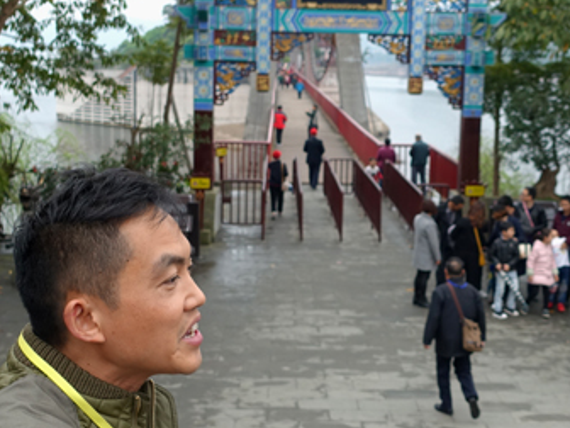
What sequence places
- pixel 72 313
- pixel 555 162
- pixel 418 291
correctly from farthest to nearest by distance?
pixel 555 162
pixel 418 291
pixel 72 313

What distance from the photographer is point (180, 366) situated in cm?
167

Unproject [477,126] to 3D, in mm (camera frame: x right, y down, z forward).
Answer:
(3287, -1490, 16122)

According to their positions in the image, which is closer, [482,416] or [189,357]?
[189,357]

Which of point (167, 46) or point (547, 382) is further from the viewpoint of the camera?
point (167, 46)

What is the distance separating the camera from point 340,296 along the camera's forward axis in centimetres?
1193

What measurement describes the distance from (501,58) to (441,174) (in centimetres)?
334

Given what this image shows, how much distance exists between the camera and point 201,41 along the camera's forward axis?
51.2ft

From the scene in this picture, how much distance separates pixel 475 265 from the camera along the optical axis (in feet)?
35.7

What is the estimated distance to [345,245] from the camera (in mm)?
15373

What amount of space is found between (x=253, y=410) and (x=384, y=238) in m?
8.50

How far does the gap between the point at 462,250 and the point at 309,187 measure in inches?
438

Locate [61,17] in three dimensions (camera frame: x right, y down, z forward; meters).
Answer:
(-3.48, -3.07, 15.10)

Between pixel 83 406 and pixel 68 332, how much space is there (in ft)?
0.43

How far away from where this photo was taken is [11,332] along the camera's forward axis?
10204 mm

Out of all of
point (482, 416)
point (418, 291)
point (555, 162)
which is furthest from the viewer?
point (555, 162)

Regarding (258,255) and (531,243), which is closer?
(531,243)

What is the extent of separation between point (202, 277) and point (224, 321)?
7.54 ft

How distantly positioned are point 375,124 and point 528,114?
17020 millimetres

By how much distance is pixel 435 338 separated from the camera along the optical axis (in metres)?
7.47

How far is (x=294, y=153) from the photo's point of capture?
2682 cm

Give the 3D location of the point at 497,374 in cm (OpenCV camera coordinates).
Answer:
(198, 149, 880)

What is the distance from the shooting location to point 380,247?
49.8 feet
